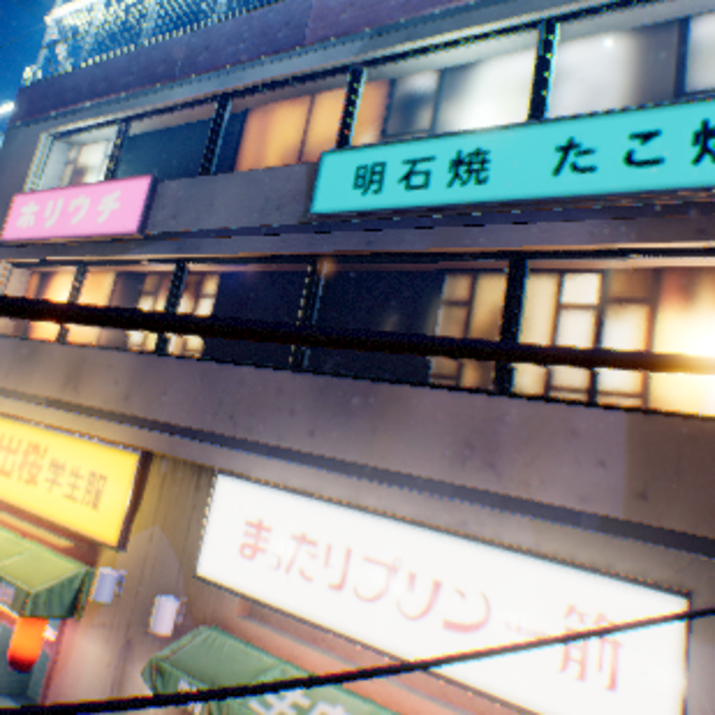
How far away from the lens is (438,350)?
4.59 ft

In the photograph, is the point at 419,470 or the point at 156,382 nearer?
the point at 419,470

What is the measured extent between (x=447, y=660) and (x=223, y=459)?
6.77 meters

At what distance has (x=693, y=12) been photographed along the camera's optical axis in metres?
8.59

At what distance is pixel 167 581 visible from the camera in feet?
33.6

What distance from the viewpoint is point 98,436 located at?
1215cm

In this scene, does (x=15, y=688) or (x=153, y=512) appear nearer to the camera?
(x=153, y=512)

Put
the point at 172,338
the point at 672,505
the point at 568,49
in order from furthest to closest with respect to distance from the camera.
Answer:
the point at 172,338 > the point at 568,49 > the point at 672,505

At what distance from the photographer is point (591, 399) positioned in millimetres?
8268

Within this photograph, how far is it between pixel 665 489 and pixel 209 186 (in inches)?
296

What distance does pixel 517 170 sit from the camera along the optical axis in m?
8.49

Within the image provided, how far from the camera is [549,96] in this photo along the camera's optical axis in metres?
9.29

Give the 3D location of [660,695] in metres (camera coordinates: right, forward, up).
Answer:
(2.33, 6.98, -2.62)

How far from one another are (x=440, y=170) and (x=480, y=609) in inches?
188

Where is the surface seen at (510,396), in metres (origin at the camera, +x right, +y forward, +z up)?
(1.49, 8.17, -0.34)

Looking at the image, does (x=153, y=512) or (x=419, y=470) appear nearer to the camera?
(x=419, y=470)

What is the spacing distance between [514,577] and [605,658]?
93cm

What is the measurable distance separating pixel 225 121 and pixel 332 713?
915cm

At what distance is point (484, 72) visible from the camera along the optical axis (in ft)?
32.4

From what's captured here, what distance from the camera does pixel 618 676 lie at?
23.5 feet

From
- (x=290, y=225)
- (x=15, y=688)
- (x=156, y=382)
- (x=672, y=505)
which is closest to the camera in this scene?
(x=672, y=505)

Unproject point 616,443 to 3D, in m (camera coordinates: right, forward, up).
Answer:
(2.26, 7.44, -0.70)

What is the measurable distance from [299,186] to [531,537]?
5409 mm
